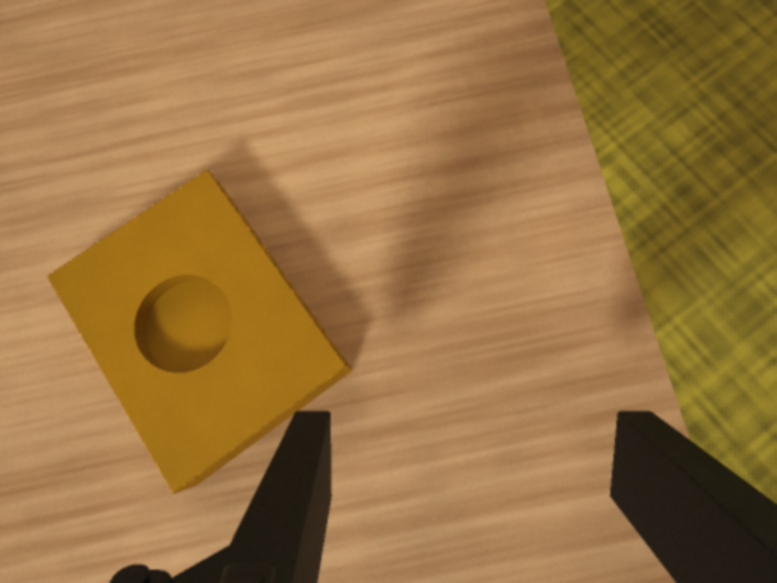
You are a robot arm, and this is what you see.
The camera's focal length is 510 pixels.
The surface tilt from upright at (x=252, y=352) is 90 deg.
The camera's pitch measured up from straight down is 13 deg.
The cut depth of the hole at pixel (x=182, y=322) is 8 mm.
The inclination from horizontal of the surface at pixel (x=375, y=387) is 0 deg.
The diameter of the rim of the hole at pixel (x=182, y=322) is 33 mm.
